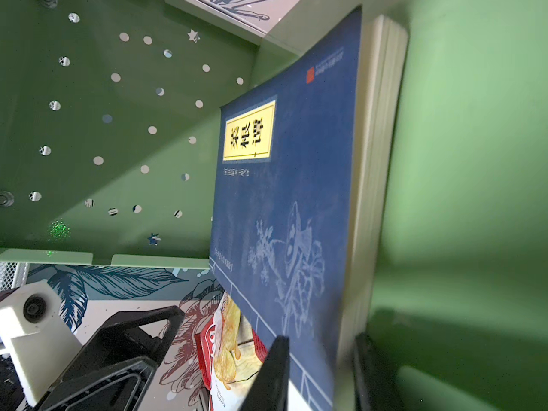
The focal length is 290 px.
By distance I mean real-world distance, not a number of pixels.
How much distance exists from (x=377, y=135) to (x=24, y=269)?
61.7 cm

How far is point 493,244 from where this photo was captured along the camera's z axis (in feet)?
0.20

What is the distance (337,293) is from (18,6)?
0.27 meters

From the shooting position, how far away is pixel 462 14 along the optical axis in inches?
2.67

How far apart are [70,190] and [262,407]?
0.22 m

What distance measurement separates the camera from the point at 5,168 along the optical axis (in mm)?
220

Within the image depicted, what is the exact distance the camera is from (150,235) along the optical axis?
0.834 feet

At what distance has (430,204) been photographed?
2.98 inches

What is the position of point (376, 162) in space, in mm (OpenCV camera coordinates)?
(33, -13, 88)

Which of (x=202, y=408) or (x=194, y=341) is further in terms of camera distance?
(x=202, y=408)

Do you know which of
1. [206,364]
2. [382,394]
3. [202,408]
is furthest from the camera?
[202,408]

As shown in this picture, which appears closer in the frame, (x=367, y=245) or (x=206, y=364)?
(x=367, y=245)

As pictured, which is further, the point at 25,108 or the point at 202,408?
the point at 202,408

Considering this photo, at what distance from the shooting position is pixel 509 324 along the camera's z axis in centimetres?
5.8

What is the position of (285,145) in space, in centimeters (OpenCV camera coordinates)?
(0.7, -2.8, 14.2)

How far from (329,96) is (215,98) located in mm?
180

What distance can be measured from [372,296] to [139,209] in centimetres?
20.8

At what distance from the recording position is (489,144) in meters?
0.06

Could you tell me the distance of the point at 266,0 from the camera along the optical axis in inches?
19.93

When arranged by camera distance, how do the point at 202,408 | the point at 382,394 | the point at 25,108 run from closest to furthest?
the point at 382,394
the point at 25,108
the point at 202,408

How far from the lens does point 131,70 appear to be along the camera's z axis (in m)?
0.24

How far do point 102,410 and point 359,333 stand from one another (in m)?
0.26

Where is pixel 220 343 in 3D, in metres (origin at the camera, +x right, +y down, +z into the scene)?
(-0.072, 0.187, 0.460)
